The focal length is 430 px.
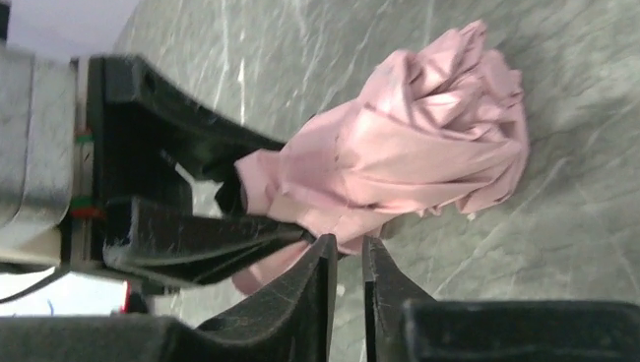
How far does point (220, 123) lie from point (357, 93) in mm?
93

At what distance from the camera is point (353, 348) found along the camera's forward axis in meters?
0.23

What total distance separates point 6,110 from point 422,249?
165 millimetres

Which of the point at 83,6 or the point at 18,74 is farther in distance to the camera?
the point at 83,6

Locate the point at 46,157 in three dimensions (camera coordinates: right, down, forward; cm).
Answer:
(-6.4, -0.5, 10.7)

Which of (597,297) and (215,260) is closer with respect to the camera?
(597,297)

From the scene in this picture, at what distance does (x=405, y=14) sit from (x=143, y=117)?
0.15 metres

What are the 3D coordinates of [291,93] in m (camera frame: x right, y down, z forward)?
(-0.020, -0.064, 0.320)

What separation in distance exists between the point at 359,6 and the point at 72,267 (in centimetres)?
21.0

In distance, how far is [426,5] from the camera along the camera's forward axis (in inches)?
8.78

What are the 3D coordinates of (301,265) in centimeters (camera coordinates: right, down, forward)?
(-0.5, 2.2, 11.5)

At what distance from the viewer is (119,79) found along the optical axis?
167mm

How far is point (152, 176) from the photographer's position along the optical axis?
19.4cm

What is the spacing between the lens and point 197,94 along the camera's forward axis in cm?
47.1

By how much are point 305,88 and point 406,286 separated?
0.23 metres

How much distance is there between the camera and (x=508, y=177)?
16.2 centimetres

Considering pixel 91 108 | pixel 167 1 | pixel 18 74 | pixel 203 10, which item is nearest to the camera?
pixel 18 74

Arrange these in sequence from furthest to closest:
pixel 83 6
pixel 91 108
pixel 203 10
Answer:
pixel 83 6
pixel 203 10
pixel 91 108

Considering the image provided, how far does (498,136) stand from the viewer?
0.15 meters

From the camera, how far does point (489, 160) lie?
0.15m

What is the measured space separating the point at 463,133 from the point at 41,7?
81.5 cm

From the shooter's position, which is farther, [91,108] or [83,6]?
[83,6]

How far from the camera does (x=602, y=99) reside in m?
0.15
